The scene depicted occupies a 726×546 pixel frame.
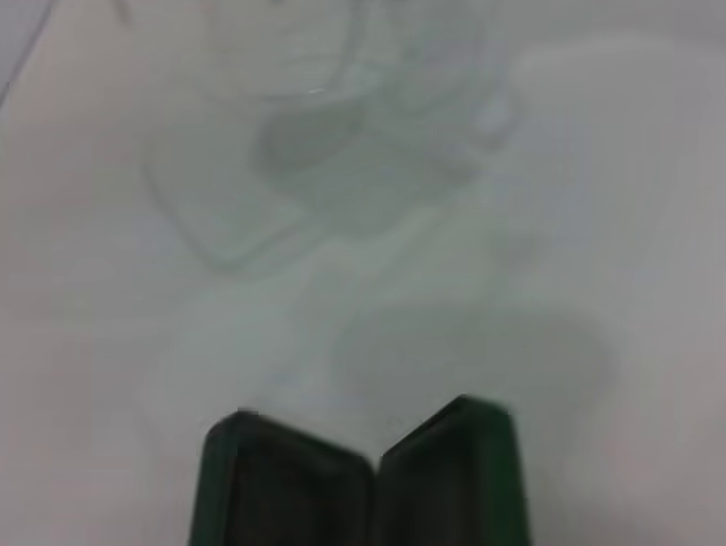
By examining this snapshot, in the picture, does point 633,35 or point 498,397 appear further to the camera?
point 633,35

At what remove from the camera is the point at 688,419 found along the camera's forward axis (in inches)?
10.92

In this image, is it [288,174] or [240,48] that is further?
[240,48]

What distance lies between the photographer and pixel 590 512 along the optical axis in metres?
0.268

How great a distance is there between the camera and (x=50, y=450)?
0.338 metres

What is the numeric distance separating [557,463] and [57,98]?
0.363 m

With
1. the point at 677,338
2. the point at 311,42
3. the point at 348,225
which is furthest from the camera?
the point at 311,42

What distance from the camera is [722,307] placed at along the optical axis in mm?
297

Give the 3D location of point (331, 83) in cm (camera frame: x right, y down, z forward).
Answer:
(-1.7, -10.1, 42.3)

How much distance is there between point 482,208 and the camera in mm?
350

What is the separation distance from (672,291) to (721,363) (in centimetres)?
3.3

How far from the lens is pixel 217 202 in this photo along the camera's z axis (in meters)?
0.396

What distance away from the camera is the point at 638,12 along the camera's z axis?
0.393m

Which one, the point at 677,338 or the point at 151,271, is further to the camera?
the point at 151,271

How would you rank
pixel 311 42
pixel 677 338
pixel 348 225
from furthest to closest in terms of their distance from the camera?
pixel 311 42, pixel 348 225, pixel 677 338

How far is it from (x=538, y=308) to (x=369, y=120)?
0.141 metres

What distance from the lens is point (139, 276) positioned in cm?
38.1

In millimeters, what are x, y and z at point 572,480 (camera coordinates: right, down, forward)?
(71, 71, 276)

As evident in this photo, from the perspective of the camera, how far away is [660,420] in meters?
0.280

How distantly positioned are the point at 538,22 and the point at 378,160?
11.2 cm

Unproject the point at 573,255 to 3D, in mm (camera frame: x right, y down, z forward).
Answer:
(85, -7, 325)

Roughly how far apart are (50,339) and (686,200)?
289 mm

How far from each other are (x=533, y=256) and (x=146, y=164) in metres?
0.217
